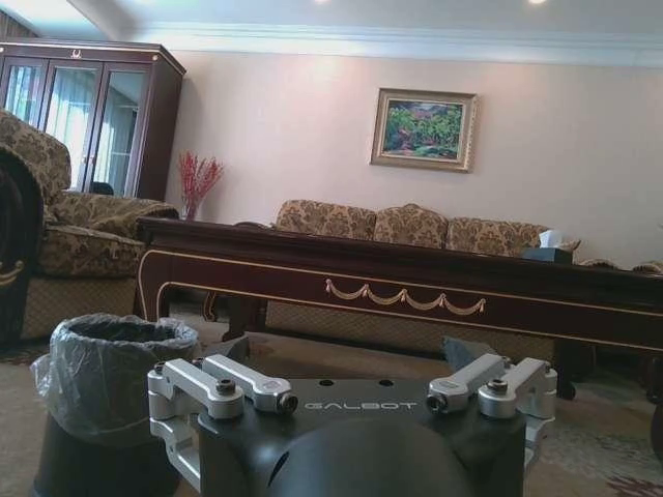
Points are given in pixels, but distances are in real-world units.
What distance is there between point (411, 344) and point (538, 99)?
228.0 cm

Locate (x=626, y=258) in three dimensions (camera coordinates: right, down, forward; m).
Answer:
(2.228, 0.054, 2.983)

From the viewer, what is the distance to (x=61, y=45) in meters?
3.379

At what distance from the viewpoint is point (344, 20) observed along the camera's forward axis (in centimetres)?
336.2

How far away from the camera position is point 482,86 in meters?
3.257

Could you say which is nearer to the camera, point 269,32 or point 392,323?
point 392,323

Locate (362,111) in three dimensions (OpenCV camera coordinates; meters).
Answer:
(0.300, -1.173, 3.394)

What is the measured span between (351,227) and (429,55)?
1627mm

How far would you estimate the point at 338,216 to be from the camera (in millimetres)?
3057

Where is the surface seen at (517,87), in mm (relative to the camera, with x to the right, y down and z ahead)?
(1527, -1309, 3215)

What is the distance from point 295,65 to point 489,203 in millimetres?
2012

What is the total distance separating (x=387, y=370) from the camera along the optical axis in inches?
72.73

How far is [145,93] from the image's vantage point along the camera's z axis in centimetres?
324.7

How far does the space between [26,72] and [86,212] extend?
2.355 m

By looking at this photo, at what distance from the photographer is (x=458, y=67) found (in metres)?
3.301

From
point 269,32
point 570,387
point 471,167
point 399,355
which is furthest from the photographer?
point 269,32

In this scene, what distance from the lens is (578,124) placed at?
3120 mm

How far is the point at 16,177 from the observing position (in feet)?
4.105

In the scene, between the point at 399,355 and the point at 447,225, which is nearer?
the point at 399,355

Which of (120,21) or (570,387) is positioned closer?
(570,387)

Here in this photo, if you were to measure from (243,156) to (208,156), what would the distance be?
32.5 centimetres

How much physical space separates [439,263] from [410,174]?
228.7cm

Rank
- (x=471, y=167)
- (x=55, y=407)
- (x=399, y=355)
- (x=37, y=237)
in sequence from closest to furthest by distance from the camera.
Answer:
(x=55, y=407) → (x=37, y=237) → (x=399, y=355) → (x=471, y=167)
